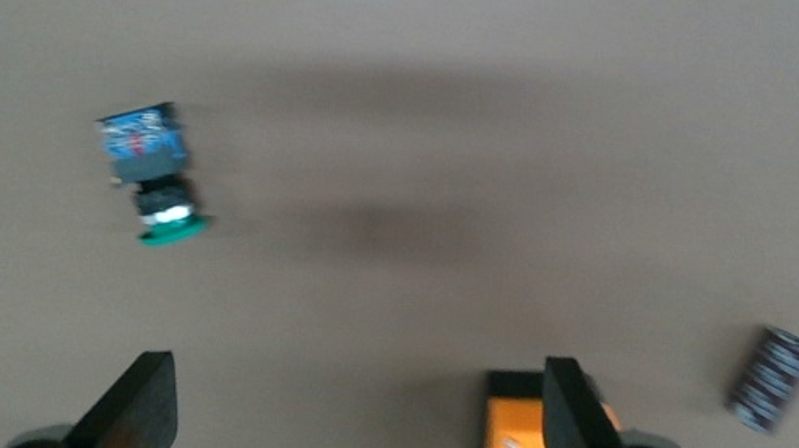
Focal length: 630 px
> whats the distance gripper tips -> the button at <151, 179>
around 23.2 centimeters
